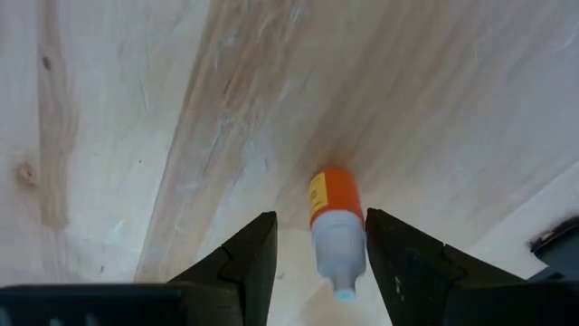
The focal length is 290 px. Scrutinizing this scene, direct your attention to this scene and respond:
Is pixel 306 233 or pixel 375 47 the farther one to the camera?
pixel 306 233

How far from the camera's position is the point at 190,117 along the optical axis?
10.6cm

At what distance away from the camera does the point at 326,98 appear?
0.10 meters

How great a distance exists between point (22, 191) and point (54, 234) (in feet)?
0.10

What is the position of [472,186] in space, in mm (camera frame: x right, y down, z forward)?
(75, 9, 121)

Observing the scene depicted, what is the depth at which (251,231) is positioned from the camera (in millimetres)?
85

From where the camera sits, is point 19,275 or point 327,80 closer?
point 327,80

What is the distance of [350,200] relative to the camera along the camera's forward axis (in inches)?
4.05

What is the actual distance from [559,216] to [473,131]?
0.218 ft

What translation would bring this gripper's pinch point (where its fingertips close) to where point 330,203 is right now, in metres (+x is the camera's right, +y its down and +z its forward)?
(0.003, -0.006, -0.008)

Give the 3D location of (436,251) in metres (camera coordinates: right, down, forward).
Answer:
(0.035, 0.021, 0.071)

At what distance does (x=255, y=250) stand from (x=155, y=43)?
0.231 ft

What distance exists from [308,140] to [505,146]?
0.07 metres

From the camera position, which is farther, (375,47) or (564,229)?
(564,229)

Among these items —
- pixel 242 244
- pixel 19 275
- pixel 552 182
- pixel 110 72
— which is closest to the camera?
pixel 242 244

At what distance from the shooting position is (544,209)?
0.413 feet

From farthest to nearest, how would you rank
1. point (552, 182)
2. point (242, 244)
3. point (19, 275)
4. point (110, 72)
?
1. point (19, 275)
2. point (552, 182)
3. point (110, 72)
4. point (242, 244)

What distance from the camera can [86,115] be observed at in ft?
0.35

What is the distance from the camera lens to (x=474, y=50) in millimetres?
89

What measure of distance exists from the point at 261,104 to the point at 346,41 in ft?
0.11

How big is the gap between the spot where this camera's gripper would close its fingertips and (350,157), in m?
0.03

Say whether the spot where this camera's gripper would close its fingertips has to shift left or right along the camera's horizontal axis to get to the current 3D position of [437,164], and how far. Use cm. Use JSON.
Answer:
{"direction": "right", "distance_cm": 4.7}

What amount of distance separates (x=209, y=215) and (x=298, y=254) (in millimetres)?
49

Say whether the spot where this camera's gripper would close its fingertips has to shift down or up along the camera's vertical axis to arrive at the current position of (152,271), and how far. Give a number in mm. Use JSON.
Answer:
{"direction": "down", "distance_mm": 40}

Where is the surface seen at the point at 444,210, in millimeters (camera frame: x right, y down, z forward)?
(67, 20, 129)

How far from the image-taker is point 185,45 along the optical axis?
0.299 ft

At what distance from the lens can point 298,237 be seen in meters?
0.14
